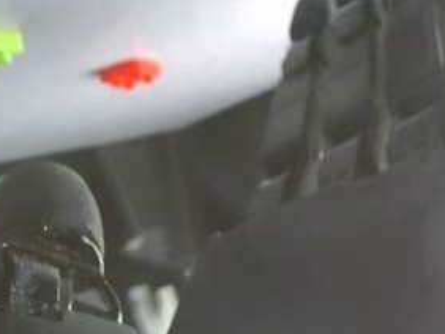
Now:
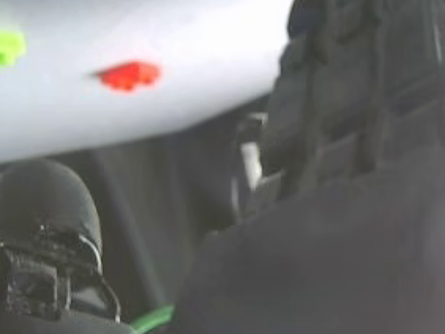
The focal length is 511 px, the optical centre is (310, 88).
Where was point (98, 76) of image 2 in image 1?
[98, 74]
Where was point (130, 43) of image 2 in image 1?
[129, 41]
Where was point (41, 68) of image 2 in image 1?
[41, 67]
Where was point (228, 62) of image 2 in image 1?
[228, 59]
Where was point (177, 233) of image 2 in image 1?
[180, 231]
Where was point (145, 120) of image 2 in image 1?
[147, 118]
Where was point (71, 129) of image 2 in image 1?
[73, 128]
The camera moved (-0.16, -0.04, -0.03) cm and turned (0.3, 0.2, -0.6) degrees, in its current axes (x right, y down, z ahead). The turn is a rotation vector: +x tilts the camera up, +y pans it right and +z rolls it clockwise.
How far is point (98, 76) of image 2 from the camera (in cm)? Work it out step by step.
Same point in image 1: (98, 74)
Lens distortion: small
With the camera's turn undone = (98, 74) rotated by (-0.3, -0.2, 0.6) degrees = (96, 74)
Disparity in x = 96 - 98 = -2 px, too small to triangulate
Depth by eye ≈ 35.0 cm
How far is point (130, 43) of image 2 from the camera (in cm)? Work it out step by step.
Same point in image 1: (129, 41)
Lens distortion: small
With the camera's turn undone = (129, 41) rotated by (-0.3, -0.2, 0.6) degrees = (128, 42)
Disparity in x = 128 - 130 = -2 px, too small to triangulate
Depth by eye ≈ 30.1 cm
